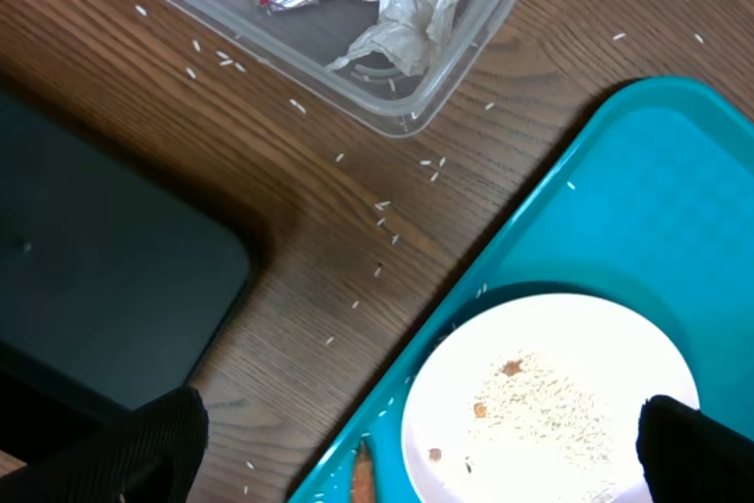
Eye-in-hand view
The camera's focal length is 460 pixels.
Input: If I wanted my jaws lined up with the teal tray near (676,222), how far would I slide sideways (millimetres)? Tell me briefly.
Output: Around 155 millimeters to the right.
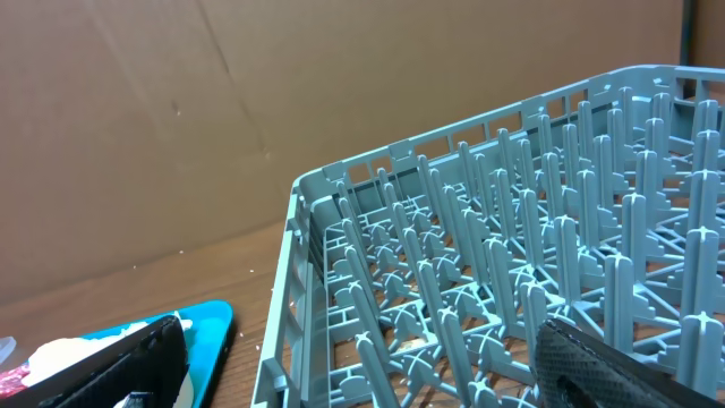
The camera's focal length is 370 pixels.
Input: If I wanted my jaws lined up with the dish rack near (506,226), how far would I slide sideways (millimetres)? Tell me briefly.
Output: Around 149 millimeters to the right.
